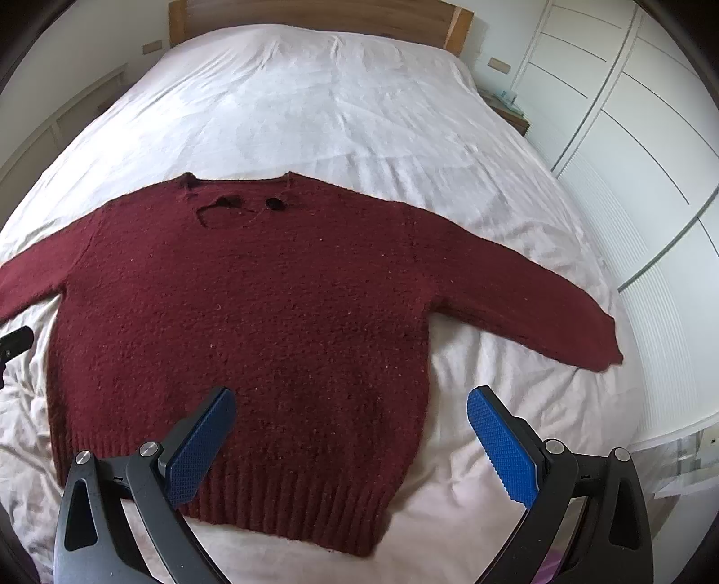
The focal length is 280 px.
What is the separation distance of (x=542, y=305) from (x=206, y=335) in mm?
424

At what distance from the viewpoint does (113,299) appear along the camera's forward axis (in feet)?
0.828

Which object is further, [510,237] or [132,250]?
[510,237]

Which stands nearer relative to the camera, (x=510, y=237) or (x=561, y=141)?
(x=510, y=237)

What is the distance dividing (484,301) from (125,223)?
514 mm

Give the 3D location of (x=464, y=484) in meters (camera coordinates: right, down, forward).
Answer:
(0.113, 0.174, 0.214)

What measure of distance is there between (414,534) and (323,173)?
47.6cm

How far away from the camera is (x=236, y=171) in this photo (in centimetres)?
37.8

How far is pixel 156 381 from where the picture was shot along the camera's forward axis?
225 mm

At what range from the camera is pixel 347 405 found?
244 millimetres

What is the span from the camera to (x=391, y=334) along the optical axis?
0.928ft

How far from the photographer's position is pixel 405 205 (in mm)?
365

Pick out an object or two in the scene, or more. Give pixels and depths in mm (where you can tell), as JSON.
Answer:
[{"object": "wooden headboard", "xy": [314, 17]}, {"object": "nightstand", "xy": [508, 107], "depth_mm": 1266}]

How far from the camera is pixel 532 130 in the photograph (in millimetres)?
1213

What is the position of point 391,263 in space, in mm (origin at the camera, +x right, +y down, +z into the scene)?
(51, -51, 326)

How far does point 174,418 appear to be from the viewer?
21.0 centimetres

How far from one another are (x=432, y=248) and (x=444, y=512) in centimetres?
30.6

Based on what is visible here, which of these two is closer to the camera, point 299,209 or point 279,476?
point 279,476
